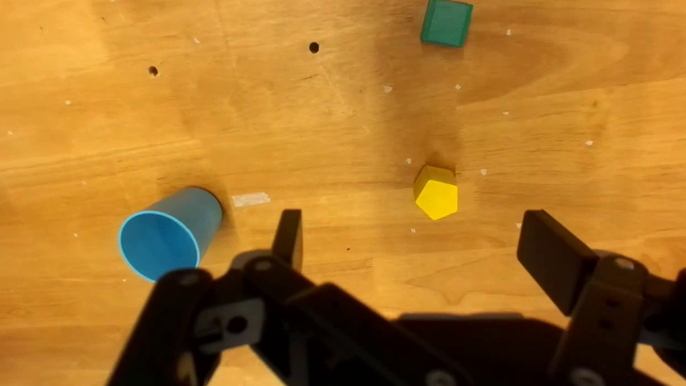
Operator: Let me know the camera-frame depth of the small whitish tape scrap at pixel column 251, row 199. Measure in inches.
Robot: 17.0 in.
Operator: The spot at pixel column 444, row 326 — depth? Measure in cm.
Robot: 9.3 cm.
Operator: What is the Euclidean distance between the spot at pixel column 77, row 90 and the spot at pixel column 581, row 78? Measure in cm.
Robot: 47.8 cm.
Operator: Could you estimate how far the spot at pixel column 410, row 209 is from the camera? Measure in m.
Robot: 0.415 m.
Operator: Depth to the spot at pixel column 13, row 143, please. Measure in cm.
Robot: 44.3 cm.
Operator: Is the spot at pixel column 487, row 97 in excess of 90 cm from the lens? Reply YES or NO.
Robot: NO.
